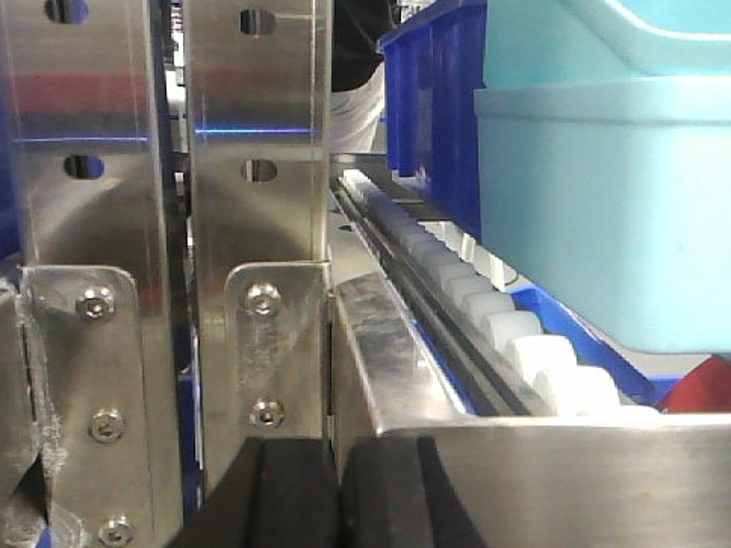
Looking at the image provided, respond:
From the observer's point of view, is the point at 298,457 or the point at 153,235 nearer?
the point at 298,457

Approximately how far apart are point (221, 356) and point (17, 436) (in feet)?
0.256

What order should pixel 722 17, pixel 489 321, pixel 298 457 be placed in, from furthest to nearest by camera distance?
pixel 722 17, pixel 489 321, pixel 298 457

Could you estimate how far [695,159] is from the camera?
0.276 m

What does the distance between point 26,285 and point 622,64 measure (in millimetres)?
225

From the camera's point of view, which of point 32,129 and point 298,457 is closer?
point 298,457

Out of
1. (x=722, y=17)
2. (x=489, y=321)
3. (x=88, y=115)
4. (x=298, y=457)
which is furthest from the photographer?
(x=722, y=17)

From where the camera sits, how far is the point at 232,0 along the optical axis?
0.785 feet

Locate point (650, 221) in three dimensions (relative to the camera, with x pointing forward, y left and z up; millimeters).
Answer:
(286, -106, 19)

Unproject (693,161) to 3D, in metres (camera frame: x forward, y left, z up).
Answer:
(0.276, -0.117, 0.040)

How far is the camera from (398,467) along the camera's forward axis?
0.101 m

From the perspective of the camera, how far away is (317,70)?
254 millimetres

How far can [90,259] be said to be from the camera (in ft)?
0.862

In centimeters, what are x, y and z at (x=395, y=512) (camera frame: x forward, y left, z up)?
(9.1, -0.4, -2.9)

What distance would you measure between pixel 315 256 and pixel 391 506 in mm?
196

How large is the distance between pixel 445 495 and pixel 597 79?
23.3cm

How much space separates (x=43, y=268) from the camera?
10.27 inches

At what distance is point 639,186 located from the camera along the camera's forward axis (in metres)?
0.283

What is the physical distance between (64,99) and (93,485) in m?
0.150

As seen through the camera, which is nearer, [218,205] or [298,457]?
[298,457]

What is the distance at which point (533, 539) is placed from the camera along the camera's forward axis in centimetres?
17.0

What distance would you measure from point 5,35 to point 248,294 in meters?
0.118

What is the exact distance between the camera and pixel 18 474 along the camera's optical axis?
0.272m
